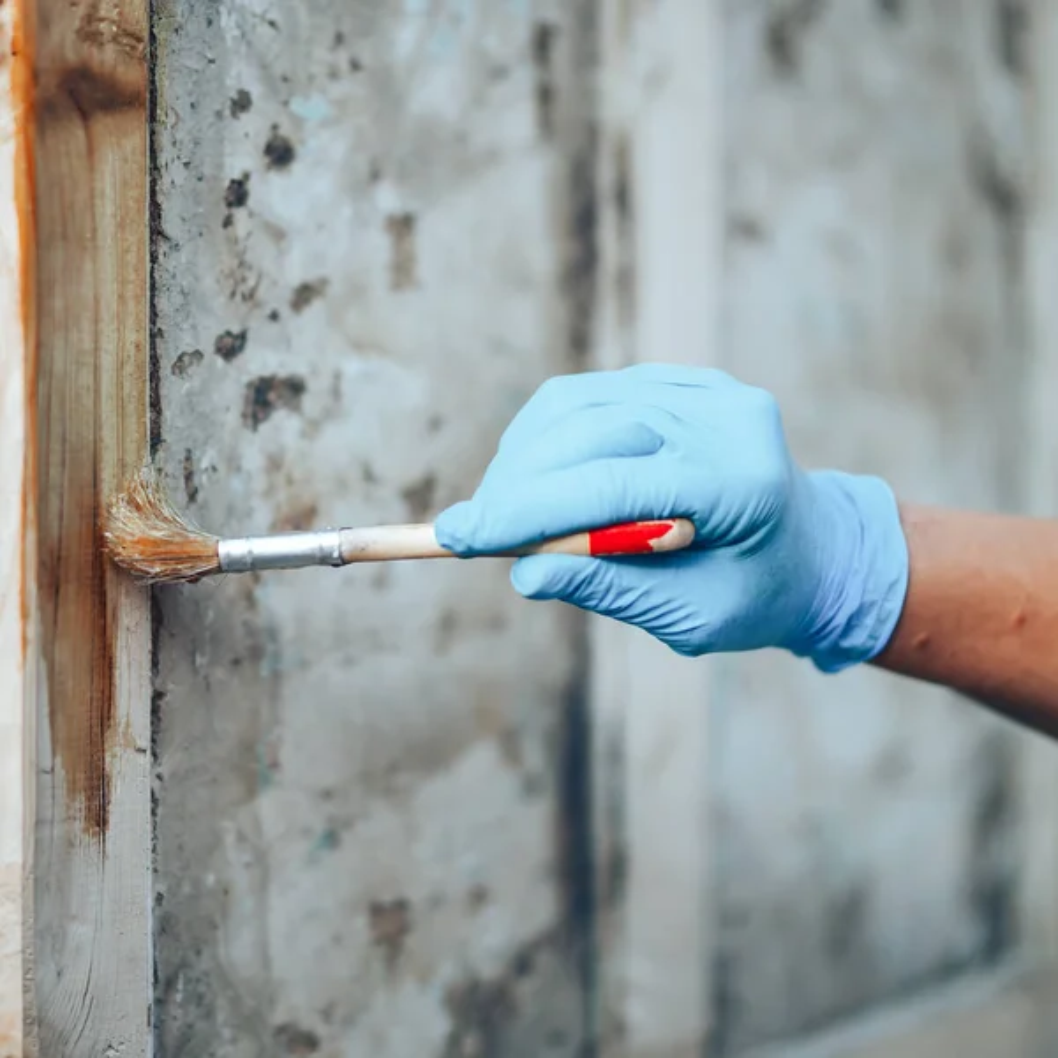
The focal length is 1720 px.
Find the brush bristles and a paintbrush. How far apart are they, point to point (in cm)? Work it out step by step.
Brush bristles: pixel (156, 536), depth ≈ 60.3 cm
Paintbrush: pixel (208, 554), depth ≈ 60.4 cm
Difference in the image plane ≈ 1.9 cm
Depth difference = 60.4 - 60.3 = 0.1 cm
Straight-line distance = sqrt(difference in the image plane^2 + depth difference^2) = sqrt(1.9^2 + 0.1^2) = 1.9 cm
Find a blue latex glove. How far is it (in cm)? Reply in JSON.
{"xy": [713, 482], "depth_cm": 62.9}
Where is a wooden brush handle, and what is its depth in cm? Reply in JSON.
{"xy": [577, 543], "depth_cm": 62.2}
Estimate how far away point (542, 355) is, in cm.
87.3
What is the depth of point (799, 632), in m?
0.713
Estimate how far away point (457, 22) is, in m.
0.809
